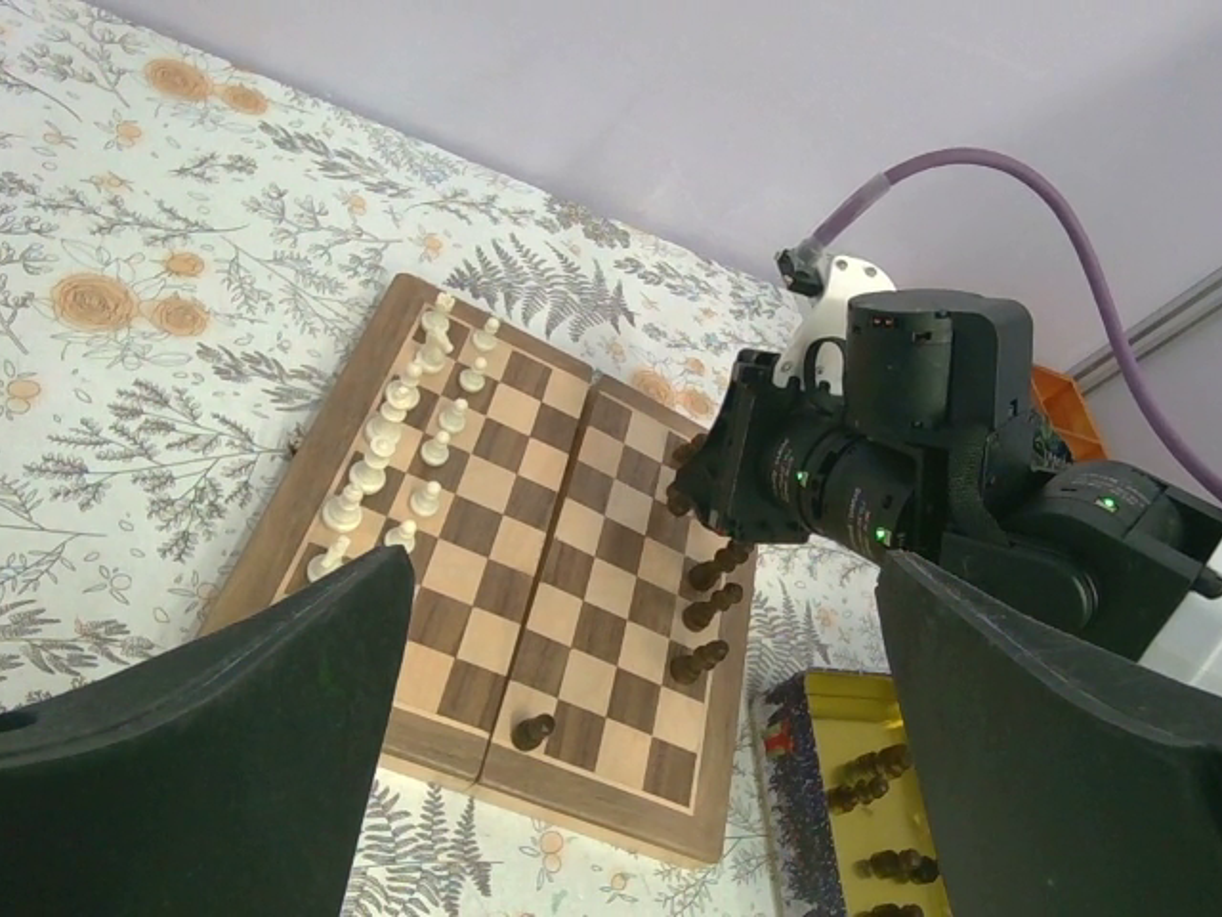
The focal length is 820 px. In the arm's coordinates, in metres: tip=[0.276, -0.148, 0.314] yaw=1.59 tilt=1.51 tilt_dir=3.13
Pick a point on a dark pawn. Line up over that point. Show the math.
Dark pawn: at (705, 658)
Spot straight below the gripper: (316, 855)
Error right in the image ≈ 0.175 m
Error up in the image ≈ 0.112 m
Image right, in the arm's axes = (cos(yaw), sin(yaw)) = (cos(1.59), sin(1.59)) = (-0.019, 1.000)
Image up, in the arm's axes = (-sin(yaw), cos(yaw)) = (-1.000, -0.019)
Move = error right × image right + error up × image up = 0.175 × (-0.019, 1.000) + 0.112 × (-1.000, -0.019) = (-0.115, 0.173) m
New position = tip + move = (0.276, -0.148) + (-0.115, 0.173) = (0.161, 0.025) m
Distance to move = √((-0.115)² + 0.173²) = 0.208 m
Lined up already (within 0.02 m)? 0.208 ≥ 0.02, so no
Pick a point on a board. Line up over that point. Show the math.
Board: at (552, 554)
Spot straight below the gripper: (316, 855)
Error right in the image ≈ 0.089 m
Error up in the image ≈ 0.168 m
Image right, in the arm's axes = (cos(yaw), sin(yaw)) = (cos(1.59), sin(1.59)) = (-0.019, 1.000)
Image up, in the arm's axes = (-sin(yaw), cos(yaw)) = (-1.000, -0.019)
Move = error right × image right + error up × image up = 0.089 × (-0.019, 1.000) + 0.168 × (-1.000, -0.019) = (-0.170, 0.086) m
New position = tip + move = (0.276, -0.148) + (-0.170, 0.086) = (0.106, -0.062) m
Distance to move = √((-0.170)² + 0.086²) = 0.191 m
Lined up already (within 0.02 m)? 0.191 ≥ 0.02, so no
